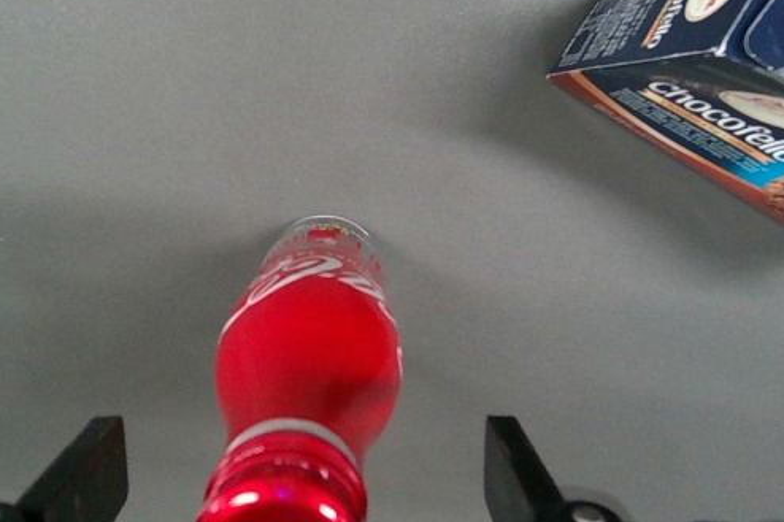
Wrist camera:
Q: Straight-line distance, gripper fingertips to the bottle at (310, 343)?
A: 2.5 centimeters
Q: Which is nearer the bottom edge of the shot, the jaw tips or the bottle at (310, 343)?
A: the jaw tips
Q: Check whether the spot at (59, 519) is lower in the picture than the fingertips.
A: yes
